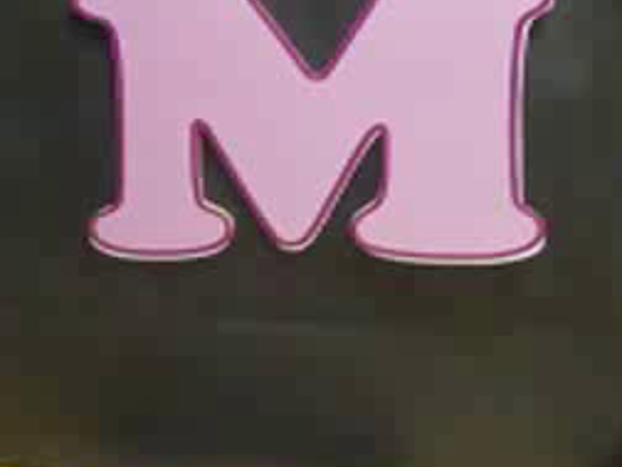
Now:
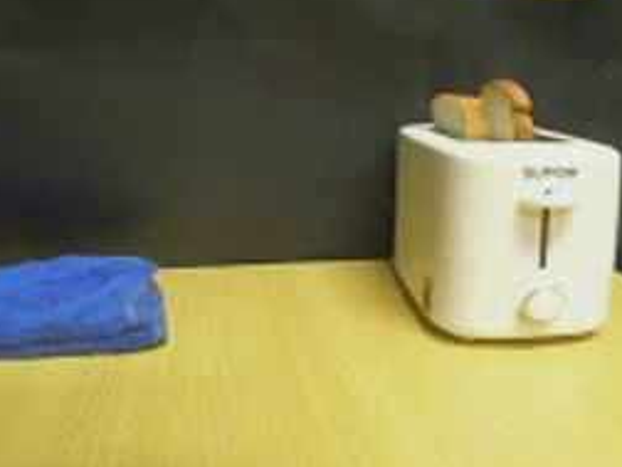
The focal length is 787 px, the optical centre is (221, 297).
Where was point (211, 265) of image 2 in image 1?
out of view
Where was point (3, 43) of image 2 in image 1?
[329, 319]
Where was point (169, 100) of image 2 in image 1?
[466, 365]
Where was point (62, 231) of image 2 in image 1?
[353, 464]
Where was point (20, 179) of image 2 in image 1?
[324, 419]
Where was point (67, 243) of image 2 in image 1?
out of view
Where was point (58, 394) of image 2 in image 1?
out of view
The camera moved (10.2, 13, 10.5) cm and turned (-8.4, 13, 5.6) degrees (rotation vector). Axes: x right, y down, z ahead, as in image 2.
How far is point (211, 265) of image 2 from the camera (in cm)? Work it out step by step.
Same point in image 1: out of view, so can't triangulate
Estimated depth: about 69.5 cm
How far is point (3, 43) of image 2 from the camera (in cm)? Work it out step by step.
Same point in image 1: (329, 319)
Lens distortion: too large to triangulate
Estimated depth: about 57.1 cm
